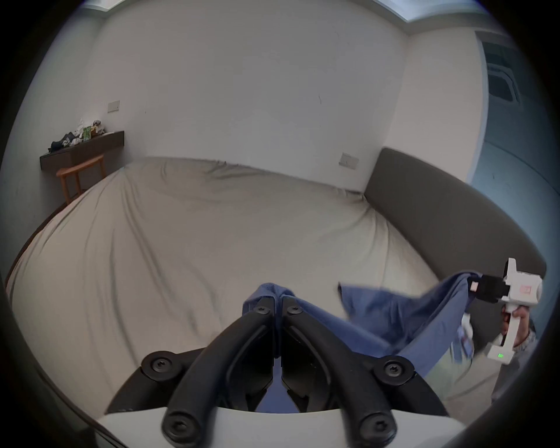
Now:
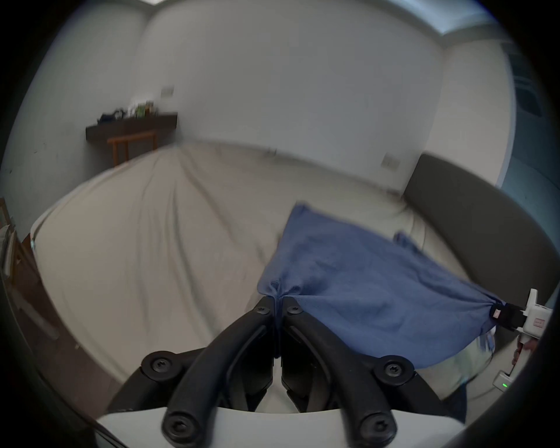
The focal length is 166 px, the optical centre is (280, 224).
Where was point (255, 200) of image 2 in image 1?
[191, 242]
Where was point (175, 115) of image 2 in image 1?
[122, 132]
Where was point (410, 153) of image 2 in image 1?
[369, 150]
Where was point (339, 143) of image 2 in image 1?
[292, 147]
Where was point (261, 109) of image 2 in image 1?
[207, 118]
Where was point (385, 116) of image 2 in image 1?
[342, 114]
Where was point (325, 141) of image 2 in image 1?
[276, 147]
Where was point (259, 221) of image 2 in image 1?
[194, 274]
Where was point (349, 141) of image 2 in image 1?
[303, 144]
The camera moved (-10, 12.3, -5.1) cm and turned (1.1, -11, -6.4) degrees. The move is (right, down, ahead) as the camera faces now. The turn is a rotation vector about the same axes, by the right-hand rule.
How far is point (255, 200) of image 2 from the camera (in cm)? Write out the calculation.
Same point in image 1: (191, 242)
Lens distortion: too large to triangulate
Estimated depth ≈ 56.1 cm
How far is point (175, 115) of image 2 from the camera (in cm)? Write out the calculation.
Same point in image 1: (122, 132)
Lens distortion: too large to triangulate
Estimated depth ≈ 114.4 cm
